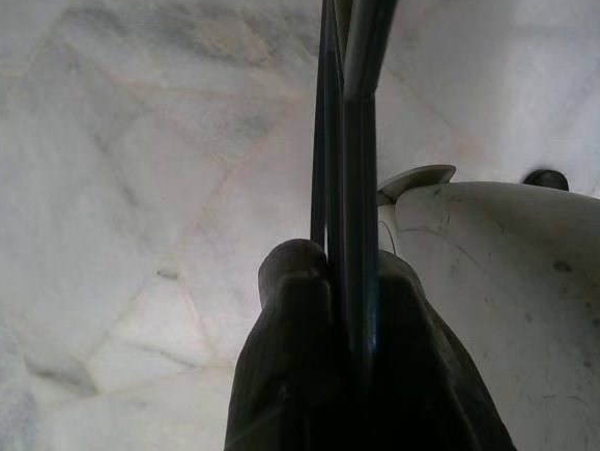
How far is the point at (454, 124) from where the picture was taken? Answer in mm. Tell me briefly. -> It's 596 mm away.
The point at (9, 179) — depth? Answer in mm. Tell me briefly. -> Estimated at 641 mm.
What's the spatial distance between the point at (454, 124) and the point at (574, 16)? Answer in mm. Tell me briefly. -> roughly 212 mm
